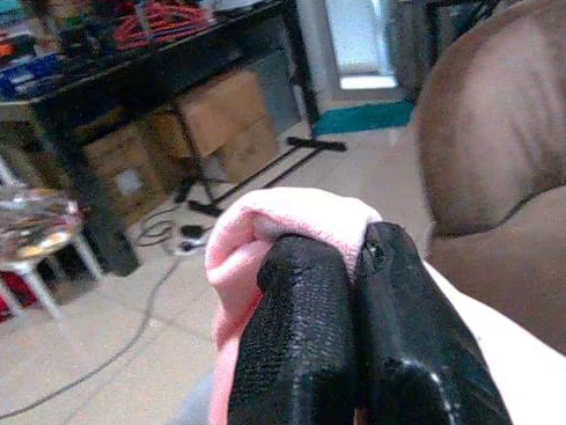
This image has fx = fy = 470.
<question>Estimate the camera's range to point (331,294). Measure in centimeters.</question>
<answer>~6.9 cm</answer>
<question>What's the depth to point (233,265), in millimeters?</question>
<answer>~103 mm</answer>
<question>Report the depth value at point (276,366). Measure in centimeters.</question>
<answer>~6.1 cm</answer>
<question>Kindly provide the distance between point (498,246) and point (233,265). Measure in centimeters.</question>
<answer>~79.0 cm</answer>
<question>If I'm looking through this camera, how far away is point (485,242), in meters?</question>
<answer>~0.815 m</answer>
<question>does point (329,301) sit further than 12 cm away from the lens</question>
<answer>nope</answer>
